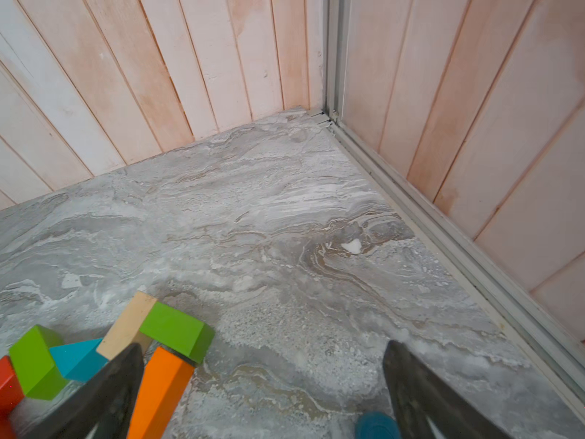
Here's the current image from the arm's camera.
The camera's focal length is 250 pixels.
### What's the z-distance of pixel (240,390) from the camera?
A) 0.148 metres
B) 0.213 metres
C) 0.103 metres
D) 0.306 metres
B

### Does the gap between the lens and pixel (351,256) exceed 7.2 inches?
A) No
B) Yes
B

